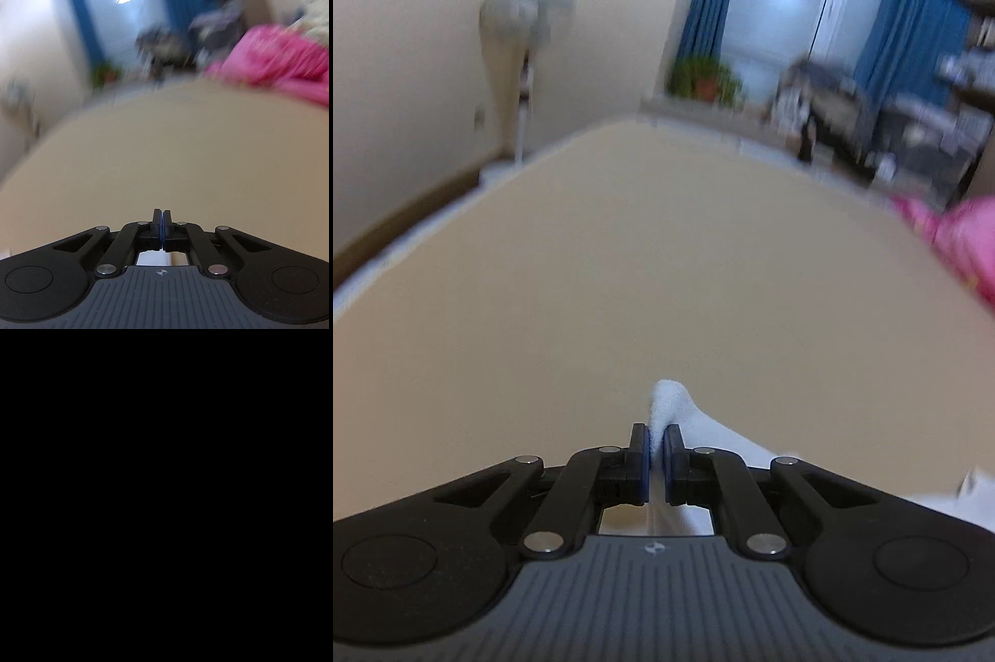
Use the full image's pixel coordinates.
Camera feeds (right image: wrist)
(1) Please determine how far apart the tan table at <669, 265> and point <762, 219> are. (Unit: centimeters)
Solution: 32.7 centimeters
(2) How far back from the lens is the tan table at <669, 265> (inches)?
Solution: 19.1 inches
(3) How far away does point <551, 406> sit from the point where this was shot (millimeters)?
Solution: 278 millimeters
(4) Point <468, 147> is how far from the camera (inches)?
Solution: 61.0 inches
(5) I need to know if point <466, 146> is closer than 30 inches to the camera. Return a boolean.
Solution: false
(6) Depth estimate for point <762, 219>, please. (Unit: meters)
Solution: 0.716 meters
